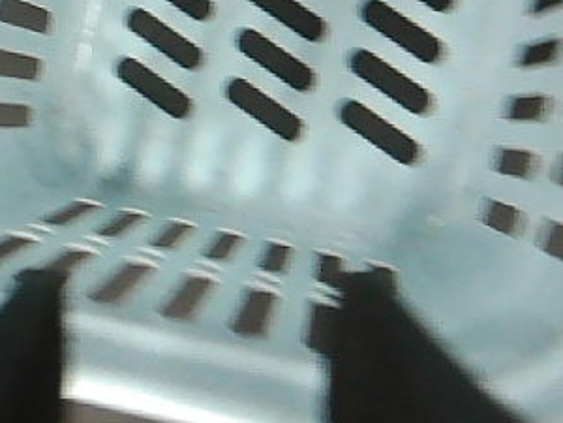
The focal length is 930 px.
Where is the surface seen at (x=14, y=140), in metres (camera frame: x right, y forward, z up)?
(-0.086, 0.293, 0.023)

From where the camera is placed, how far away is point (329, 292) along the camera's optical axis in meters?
0.27

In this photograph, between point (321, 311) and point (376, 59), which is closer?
point (321, 311)

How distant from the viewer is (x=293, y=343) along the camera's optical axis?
0.744 ft

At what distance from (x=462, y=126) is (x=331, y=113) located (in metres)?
0.04

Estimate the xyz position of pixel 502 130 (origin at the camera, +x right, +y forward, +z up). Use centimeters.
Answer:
(6.6, 28.8, 2.5)

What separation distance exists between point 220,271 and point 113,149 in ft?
0.26

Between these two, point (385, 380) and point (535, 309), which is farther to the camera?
point (535, 309)

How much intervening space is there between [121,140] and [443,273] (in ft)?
0.39

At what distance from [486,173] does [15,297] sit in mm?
212

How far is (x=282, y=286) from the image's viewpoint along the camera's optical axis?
0.27 m

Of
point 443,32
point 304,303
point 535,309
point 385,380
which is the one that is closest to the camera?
point 385,380

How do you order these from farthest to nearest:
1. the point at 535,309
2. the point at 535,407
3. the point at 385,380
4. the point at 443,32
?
the point at 443,32 → the point at 535,309 → the point at 535,407 → the point at 385,380

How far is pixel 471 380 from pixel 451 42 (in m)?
0.23

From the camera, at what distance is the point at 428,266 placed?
0.993 ft

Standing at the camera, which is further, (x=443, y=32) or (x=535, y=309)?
(x=443, y=32)

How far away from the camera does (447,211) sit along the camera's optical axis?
31.2 cm

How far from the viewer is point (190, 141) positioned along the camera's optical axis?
1.052 feet

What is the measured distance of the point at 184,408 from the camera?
190 millimetres

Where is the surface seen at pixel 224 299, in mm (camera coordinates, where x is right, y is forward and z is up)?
(-15, 246, -23)

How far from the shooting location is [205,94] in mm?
319

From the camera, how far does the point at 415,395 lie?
0.297ft

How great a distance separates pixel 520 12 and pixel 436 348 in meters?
0.22
